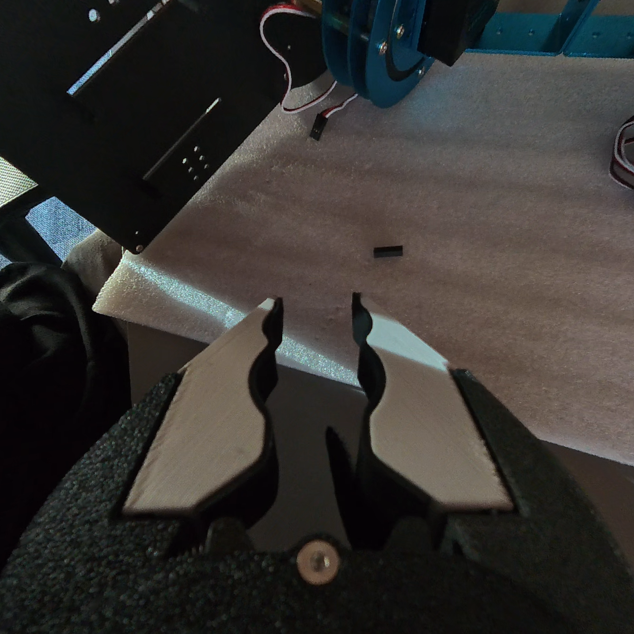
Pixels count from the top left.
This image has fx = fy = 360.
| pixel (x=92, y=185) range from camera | 178 mm |
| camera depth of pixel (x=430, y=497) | 62 mm |
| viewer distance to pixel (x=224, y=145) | 236 mm |
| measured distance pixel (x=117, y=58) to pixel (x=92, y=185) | 56 mm |
